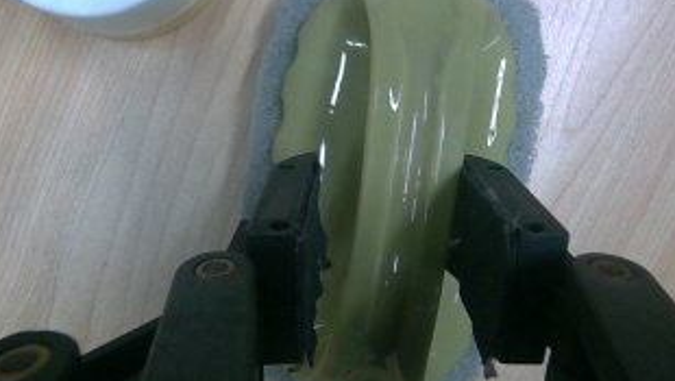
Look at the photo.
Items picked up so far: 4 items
Relative to pixel [358, 77], how far back does pixel [227, 146] sit (m)? Digits only.
0.054
Quick check: how far is the scrubber at [401, 136] from pixel [588, 42] (m)? Digits only.
0.096
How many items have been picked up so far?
4 items
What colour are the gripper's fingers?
black
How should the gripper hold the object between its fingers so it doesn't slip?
firmly, by its raised middle ridge
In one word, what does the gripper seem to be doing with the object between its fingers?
grasping
